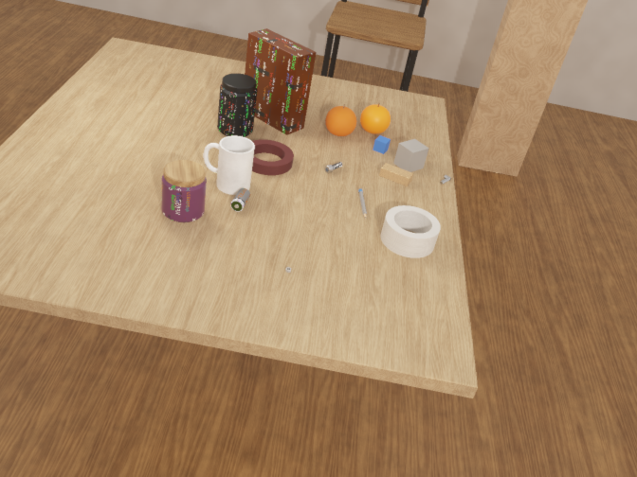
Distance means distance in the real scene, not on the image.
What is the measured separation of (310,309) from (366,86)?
0.968 meters

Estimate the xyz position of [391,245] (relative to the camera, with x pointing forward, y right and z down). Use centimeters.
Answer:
(128.7, 14.1, 1.4)

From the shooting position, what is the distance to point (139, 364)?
1.827 m

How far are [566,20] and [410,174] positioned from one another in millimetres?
1516

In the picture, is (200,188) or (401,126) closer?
(200,188)

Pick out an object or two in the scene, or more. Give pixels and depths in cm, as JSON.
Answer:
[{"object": "block", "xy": [410, 155], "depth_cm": 151.6}, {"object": "battery", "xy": [240, 200], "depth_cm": 130.4}, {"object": "box", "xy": [280, 79], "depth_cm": 153.9}]

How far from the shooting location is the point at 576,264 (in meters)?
2.554

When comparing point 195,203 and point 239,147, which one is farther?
point 239,147

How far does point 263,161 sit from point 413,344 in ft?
1.838

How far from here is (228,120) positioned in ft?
4.973

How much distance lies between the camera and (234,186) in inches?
53.06

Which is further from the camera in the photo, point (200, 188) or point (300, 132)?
point (300, 132)

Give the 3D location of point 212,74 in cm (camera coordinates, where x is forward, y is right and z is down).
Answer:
(180.8, -29.3, -45.5)

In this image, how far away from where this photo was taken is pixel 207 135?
1536 millimetres

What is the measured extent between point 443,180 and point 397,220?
0.820 feet

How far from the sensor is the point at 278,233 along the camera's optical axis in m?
1.279

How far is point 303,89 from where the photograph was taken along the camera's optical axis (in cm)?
155.4

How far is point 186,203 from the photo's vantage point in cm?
122.4
